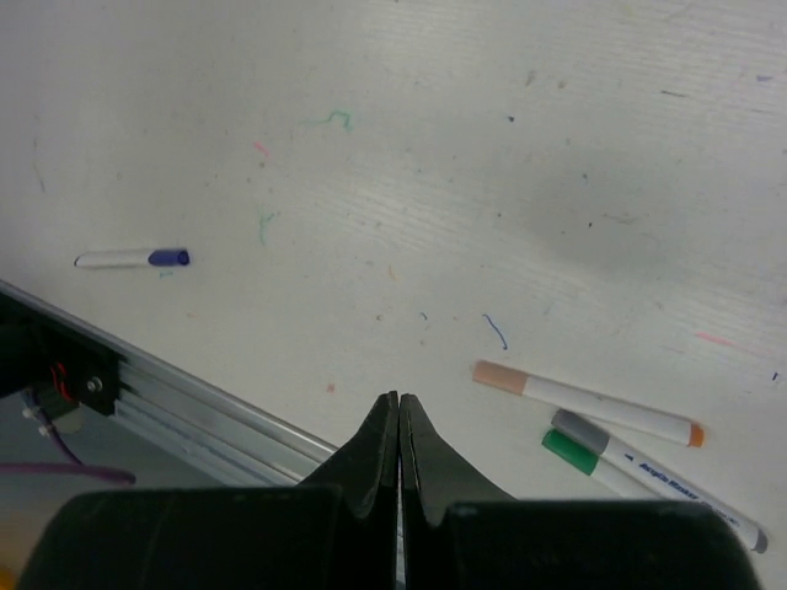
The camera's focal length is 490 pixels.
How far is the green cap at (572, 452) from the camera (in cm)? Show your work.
Real size ~ 3.2 cm
Edges: (546, 435), (595, 467)
Size in pixels = sqrt((595 - 546)**2 + (467 - 435)**2) = 59 px
Distance = focal length * real size / size in pixels = 490 * 3.2 / 59 = 26.6 cm
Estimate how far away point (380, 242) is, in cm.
29.3
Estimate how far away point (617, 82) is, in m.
0.219
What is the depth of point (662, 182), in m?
0.224
